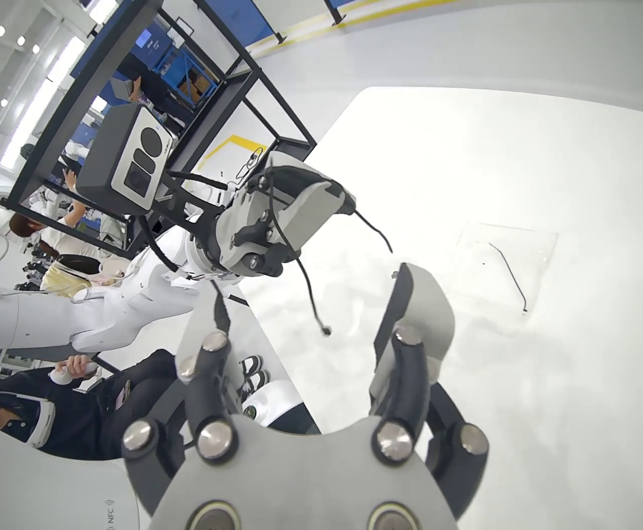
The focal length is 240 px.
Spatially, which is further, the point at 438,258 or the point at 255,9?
the point at 255,9

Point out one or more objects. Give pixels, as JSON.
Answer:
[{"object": "clear plastic sheet", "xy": [543, 250]}, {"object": "thin black plastic zip tie", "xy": [306, 282]}]

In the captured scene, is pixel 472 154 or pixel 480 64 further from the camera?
pixel 480 64

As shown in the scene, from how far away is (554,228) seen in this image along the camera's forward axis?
0.267m

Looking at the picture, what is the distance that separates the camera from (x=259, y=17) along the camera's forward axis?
3.204 metres

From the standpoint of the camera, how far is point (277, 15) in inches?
117.52

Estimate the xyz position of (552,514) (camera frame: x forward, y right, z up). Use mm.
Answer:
(182, 217, -217)

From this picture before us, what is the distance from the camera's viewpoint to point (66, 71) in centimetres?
340.1

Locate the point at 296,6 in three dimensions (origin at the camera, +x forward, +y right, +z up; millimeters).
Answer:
(2697, -146, 3160)

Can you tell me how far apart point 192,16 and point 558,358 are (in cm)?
500.4

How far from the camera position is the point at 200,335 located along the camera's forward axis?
3.47 inches

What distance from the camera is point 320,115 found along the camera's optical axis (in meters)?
1.966

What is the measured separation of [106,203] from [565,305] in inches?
16.25

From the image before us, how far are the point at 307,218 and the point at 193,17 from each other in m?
4.871

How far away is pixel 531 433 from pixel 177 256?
40.9cm

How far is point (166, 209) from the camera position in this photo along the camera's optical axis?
0.679 feet

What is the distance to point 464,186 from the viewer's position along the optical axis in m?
0.356

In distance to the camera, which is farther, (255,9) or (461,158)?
(255,9)
